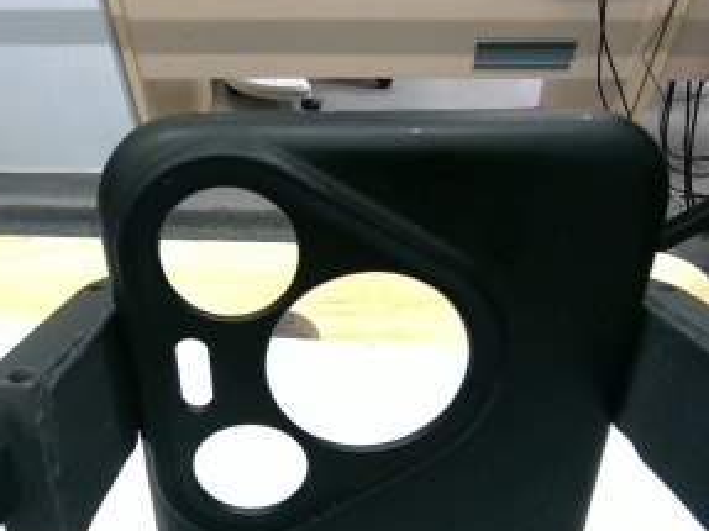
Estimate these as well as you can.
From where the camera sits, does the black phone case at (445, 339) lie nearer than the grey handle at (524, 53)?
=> Yes
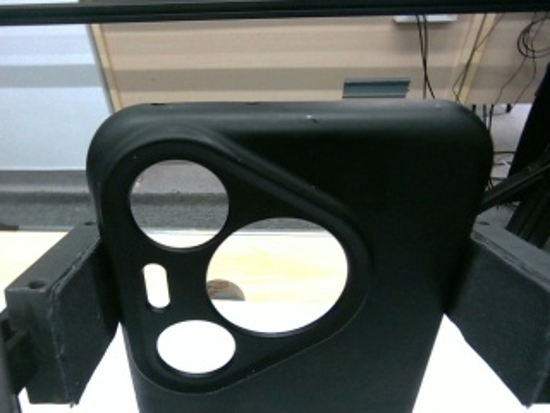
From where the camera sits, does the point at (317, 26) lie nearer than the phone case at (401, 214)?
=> No
